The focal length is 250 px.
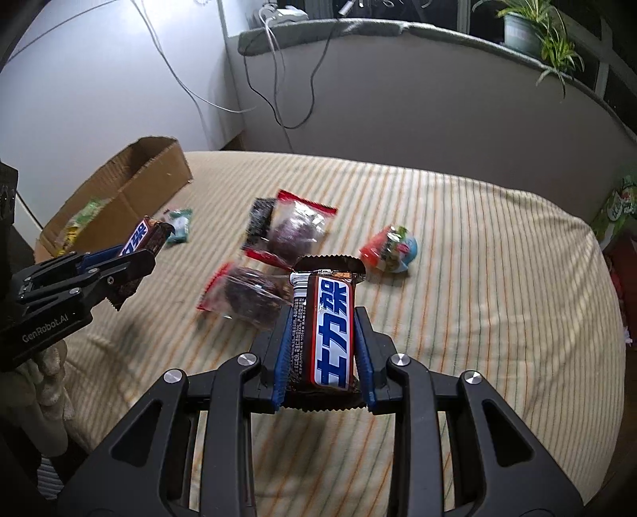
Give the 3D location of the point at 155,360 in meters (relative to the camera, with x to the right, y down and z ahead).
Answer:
(-0.131, 0.087, 0.148)

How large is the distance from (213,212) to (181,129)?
0.401 metres

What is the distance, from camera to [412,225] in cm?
21.4

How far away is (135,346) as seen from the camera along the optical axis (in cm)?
15.4

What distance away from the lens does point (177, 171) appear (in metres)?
0.271

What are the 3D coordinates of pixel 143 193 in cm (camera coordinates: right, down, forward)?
(-21.2, -7.0, 23.3)

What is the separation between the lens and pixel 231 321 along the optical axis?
0.567 ft

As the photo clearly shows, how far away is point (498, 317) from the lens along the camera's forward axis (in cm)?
14.9

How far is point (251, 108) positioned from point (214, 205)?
51.1 cm

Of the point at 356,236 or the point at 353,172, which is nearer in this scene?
the point at 356,236

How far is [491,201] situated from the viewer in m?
0.223

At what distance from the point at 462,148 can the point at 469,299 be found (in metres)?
0.491

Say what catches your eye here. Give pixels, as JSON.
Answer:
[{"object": "box", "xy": [131, 175]}]

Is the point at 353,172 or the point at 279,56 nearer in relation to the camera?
the point at 353,172

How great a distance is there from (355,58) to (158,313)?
58.7cm

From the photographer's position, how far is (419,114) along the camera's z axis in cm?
47.3

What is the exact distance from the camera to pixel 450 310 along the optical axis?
16.1cm

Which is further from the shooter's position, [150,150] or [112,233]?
[150,150]
